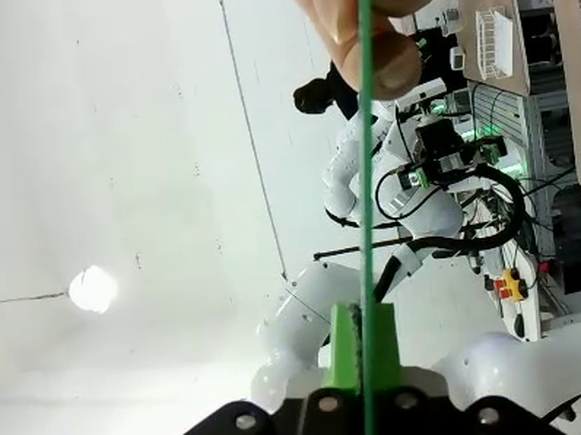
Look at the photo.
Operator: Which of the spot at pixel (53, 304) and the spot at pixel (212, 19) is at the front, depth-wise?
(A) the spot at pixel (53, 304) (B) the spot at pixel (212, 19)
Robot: (B) the spot at pixel (212, 19)
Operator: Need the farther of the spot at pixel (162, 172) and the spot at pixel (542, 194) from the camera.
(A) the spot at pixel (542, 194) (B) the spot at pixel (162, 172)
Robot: (B) the spot at pixel (162, 172)
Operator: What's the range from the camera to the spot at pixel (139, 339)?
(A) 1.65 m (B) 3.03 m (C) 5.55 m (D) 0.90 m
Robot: (C) 5.55 m
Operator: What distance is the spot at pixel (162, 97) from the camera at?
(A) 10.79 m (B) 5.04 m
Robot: (B) 5.04 m
